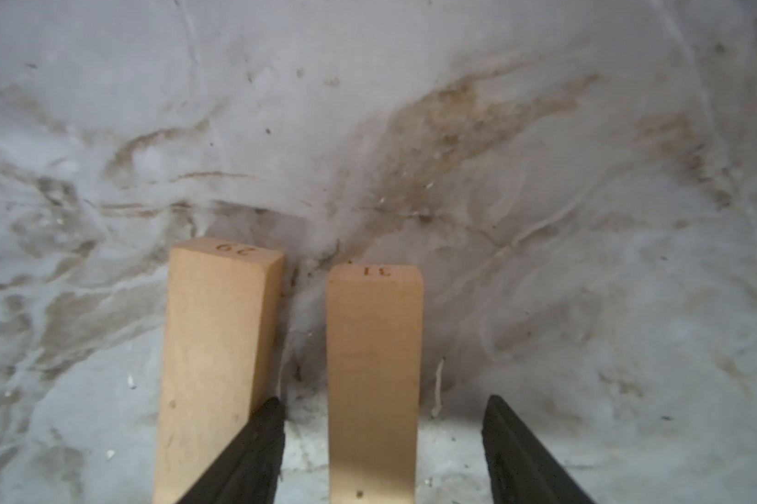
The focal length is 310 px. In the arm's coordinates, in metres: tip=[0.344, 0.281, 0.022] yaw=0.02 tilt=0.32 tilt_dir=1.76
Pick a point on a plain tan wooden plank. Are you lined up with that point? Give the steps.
Plain tan wooden plank: pixel (374, 295)
Where the gripper would land: (380, 416)
Offset right in the picture ~ -0.001 m
Offset up in the picture ~ 0.039 m
Picture right, in the arm's axes = (cos(yaw), sin(yaw)) = (cos(0.02), sin(0.02)) = (1.000, 0.020)
Picture up, in the arm's axes = (-sin(yaw), cos(yaw)) = (-0.020, 1.000)
Move = offset right * picture right + offset up * picture up = -0.001 * (1.000, 0.020) + 0.039 * (-0.020, 1.000) = (-0.002, 0.039) m
Target = tip + move = (0.344, 0.281) + (-0.002, 0.039) = (0.342, 0.320) m
Distance to move = sqrt((-0.002)**2 + 0.039**2) = 0.039 m
Lined up (within 0.02 m)? 0.039 >= 0.02, so no
